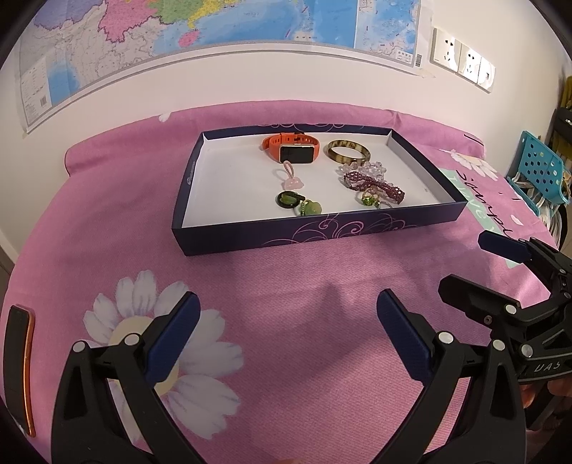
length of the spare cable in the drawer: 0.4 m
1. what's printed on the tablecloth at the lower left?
there's a big pale flower with a yellowish centre.
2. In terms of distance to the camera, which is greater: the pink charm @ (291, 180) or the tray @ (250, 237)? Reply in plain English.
Farther: the pink charm
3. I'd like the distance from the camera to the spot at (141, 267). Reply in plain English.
Approximately 0.155 meters.
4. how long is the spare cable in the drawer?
it's 0.4 m
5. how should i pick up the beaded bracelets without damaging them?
gently, without tugging on the beads
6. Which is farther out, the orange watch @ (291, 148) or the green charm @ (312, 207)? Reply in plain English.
The orange watch is further away.
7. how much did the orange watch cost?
can't tell from the photo
